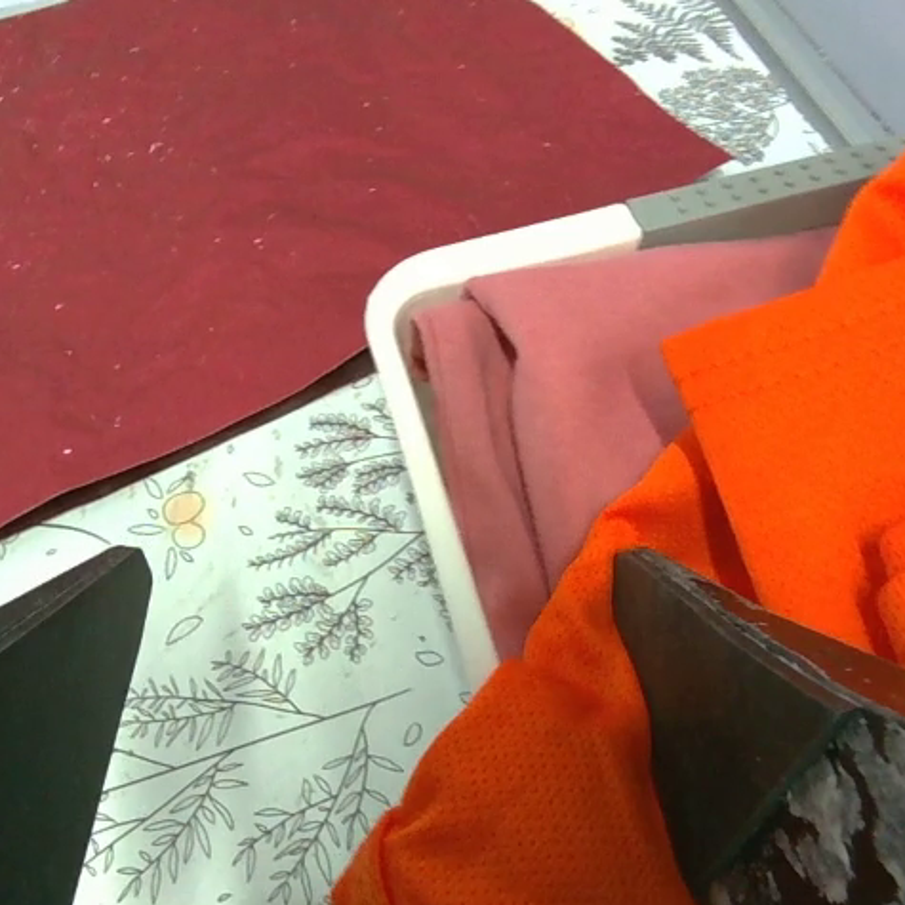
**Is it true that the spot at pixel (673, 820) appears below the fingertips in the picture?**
Yes.

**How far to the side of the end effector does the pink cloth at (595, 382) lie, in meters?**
0.04 meters right.

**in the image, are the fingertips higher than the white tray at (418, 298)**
No.

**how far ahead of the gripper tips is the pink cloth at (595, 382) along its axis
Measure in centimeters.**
4 centimeters.

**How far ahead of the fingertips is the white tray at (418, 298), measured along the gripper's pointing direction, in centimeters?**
6 centimeters.

